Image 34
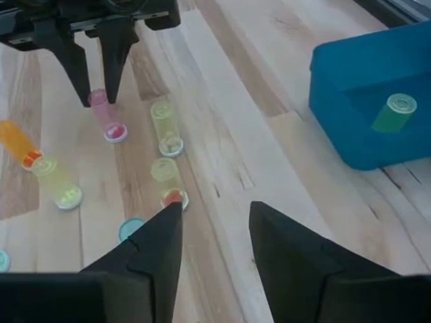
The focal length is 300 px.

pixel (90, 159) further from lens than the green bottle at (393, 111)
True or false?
true
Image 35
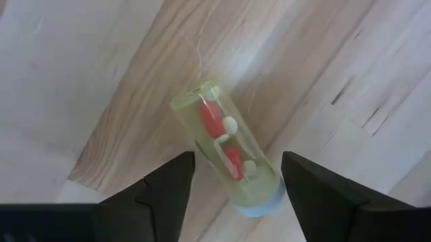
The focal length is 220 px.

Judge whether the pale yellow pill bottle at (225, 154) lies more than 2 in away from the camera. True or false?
true
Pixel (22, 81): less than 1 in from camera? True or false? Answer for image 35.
false
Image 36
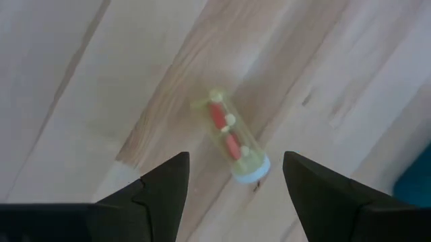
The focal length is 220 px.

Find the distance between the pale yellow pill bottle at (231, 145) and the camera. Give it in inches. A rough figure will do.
The camera is 6 in from the pale yellow pill bottle at (231, 145).
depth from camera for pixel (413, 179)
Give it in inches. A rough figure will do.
Maybe 7 in.
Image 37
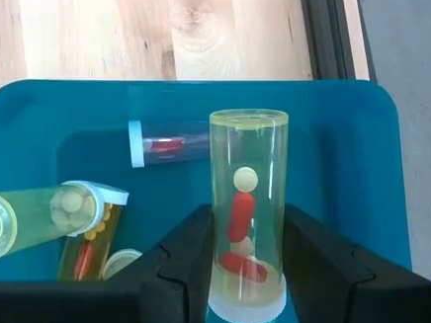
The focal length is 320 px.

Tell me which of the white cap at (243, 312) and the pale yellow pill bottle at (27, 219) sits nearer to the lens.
The white cap is closest.
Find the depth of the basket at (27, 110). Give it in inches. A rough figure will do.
The camera is 5 in from the basket at (27, 110).
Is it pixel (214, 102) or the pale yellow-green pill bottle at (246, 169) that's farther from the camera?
Pixel (214, 102), it's more distant.
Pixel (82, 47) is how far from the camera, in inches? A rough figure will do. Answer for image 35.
That's 3 in.
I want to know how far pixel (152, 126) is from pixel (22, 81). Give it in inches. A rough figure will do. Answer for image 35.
That's roughly 2 in.
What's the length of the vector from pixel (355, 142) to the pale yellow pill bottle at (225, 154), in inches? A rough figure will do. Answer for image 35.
I get 3 in.
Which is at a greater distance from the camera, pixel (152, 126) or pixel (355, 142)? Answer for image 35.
It would be pixel (355, 142).
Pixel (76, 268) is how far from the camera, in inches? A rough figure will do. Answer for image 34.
I'd say 10 in.
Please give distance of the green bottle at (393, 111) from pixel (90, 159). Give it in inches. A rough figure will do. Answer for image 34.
Close to 12 in.
